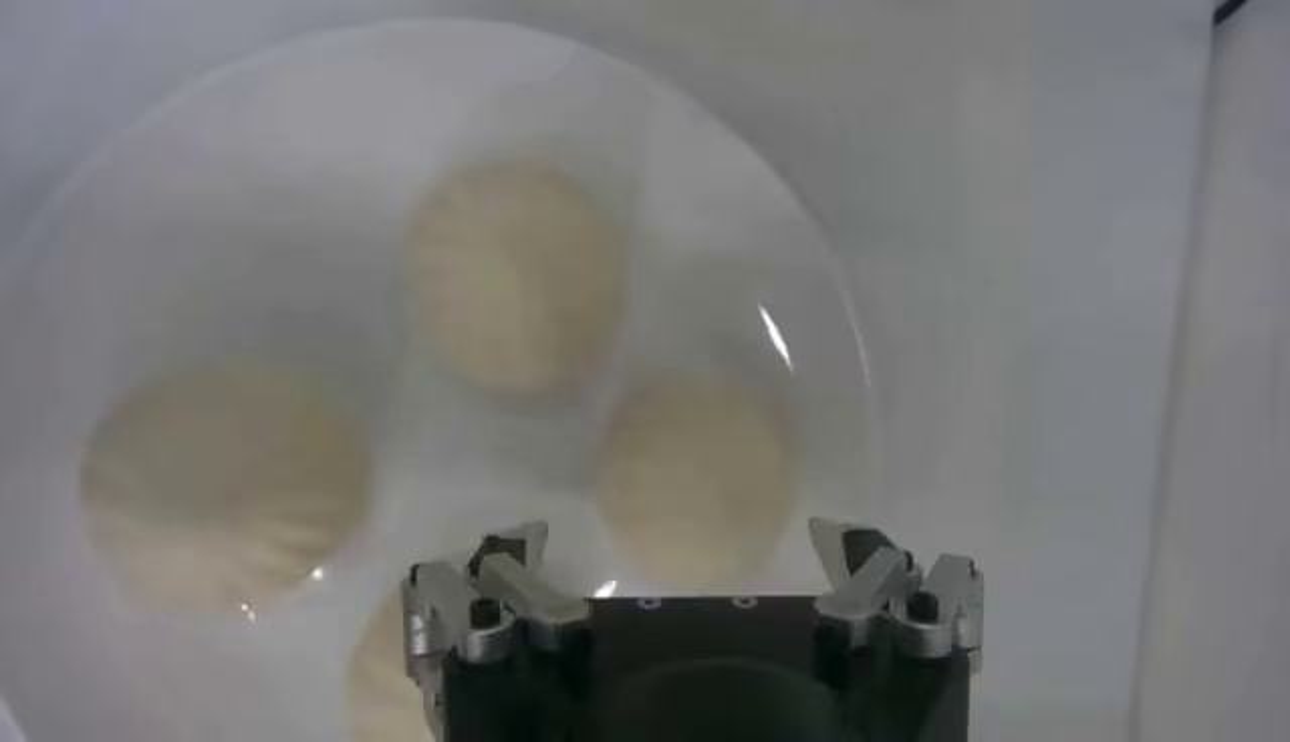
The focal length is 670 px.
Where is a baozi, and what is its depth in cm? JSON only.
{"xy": [512, 273], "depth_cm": 25.2}
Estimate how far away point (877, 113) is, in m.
0.30
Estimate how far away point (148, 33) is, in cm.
22.3
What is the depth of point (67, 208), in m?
0.20
